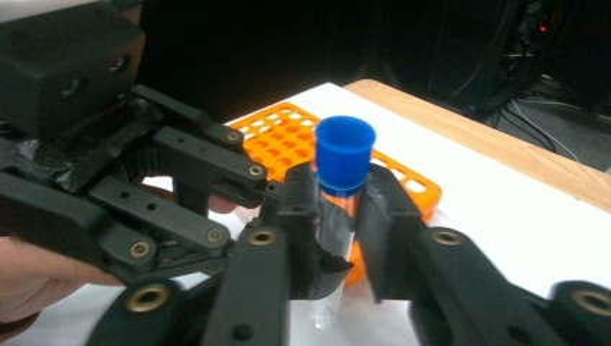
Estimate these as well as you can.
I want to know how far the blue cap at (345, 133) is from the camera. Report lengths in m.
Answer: Approx. 0.073 meters
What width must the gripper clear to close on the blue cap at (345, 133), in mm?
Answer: Approx. 12 millimeters
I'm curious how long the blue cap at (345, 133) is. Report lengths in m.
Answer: Approx. 0.020 meters
